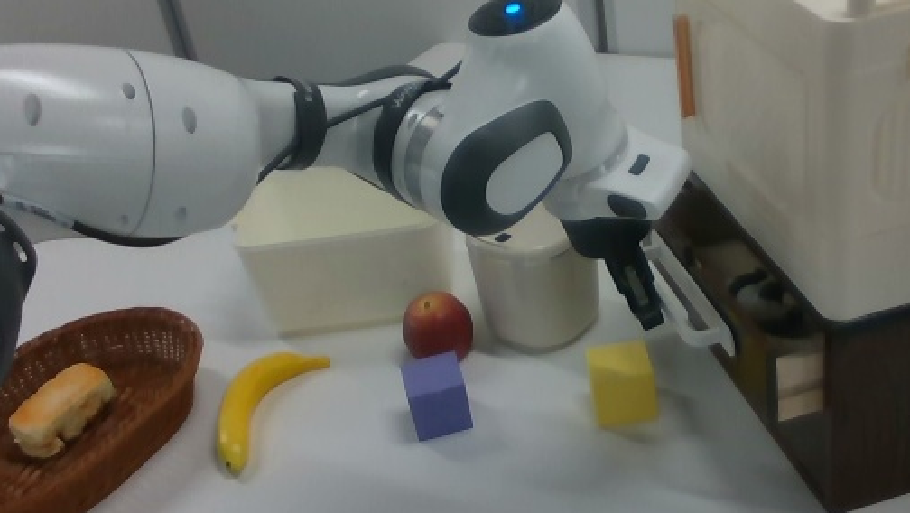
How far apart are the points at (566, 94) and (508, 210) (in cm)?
9.5
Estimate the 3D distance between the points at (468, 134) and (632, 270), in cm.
23.0
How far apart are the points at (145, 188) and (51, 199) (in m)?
0.048
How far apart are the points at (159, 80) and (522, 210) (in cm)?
27.5
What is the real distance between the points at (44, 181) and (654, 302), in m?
0.507
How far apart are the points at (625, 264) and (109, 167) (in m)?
0.454
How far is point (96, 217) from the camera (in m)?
0.597
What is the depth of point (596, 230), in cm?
89.6
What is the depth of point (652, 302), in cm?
93.1
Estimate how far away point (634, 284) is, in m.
0.933
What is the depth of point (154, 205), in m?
0.607
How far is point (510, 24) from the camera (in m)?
0.768
